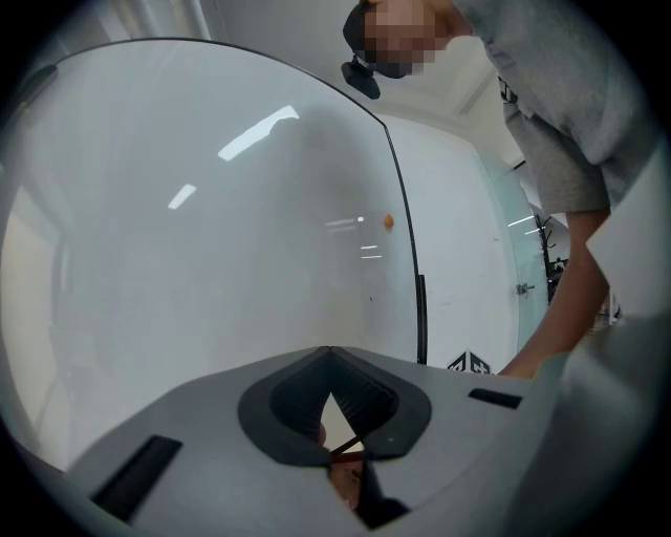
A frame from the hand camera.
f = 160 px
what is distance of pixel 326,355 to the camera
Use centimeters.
roughly 9.8 centimeters
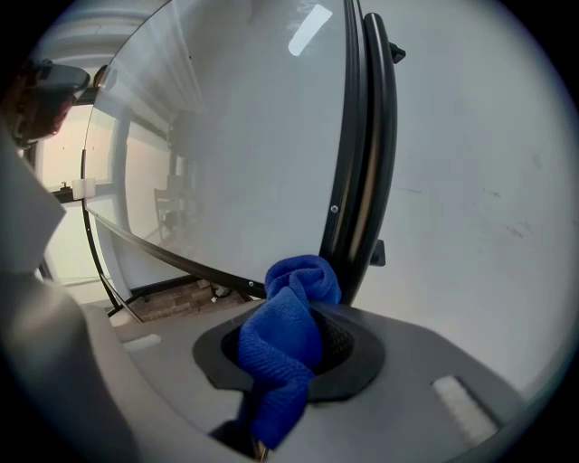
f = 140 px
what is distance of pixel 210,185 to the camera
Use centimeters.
roughly 14.1 centimeters
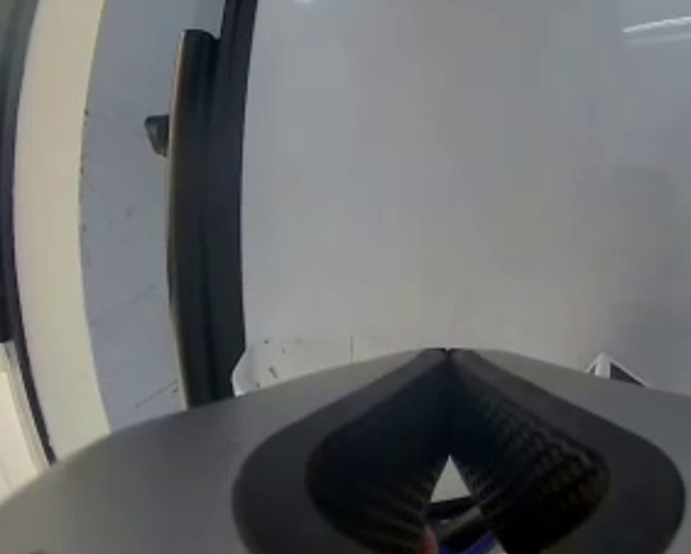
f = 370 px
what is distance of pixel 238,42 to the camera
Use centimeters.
roughly 18.6 centimeters
